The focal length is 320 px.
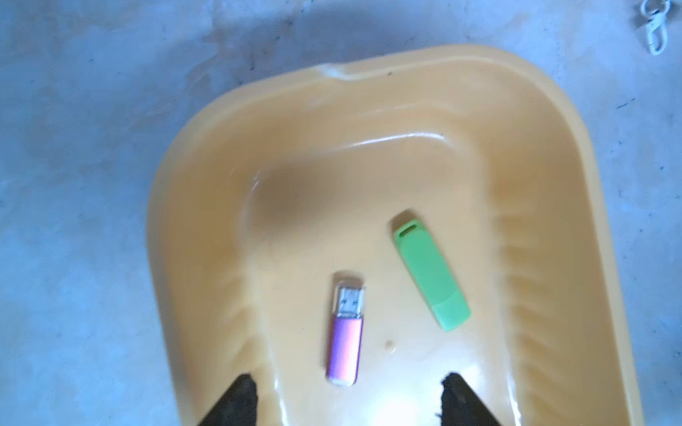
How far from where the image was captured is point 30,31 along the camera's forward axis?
6.98 inches

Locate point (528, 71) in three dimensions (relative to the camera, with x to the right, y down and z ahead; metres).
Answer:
(0.068, -0.048, 0.111)

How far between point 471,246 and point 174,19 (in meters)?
0.20

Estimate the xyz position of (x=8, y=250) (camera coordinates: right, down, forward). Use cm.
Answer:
(-17.4, 1.8, 17.9)

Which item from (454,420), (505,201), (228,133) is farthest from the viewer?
(505,201)

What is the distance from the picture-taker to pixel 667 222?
176 mm

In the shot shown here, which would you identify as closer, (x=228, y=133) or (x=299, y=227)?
(x=228, y=133)

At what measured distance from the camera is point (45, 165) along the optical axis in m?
0.18

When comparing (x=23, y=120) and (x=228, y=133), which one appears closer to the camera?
(x=228, y=133)

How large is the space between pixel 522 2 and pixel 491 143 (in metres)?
0.09

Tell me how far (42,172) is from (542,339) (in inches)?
10.64

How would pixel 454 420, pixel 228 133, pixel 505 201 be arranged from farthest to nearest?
pixel 505 201 → pixel 228 133 → pixel 454 420

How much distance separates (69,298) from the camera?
18.0 cm

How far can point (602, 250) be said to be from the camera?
0.11 metres

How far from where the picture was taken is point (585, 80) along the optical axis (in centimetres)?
17.5

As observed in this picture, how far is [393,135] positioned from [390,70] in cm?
6.5

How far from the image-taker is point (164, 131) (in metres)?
0.18

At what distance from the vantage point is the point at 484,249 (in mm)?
176

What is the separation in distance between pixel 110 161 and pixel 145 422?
132mm

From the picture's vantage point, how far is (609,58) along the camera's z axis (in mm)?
175

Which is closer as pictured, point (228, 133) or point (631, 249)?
point (228, 133)

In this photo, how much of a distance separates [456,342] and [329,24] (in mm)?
181

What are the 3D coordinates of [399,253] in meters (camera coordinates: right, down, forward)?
(0.032, 0.021, 0.174)
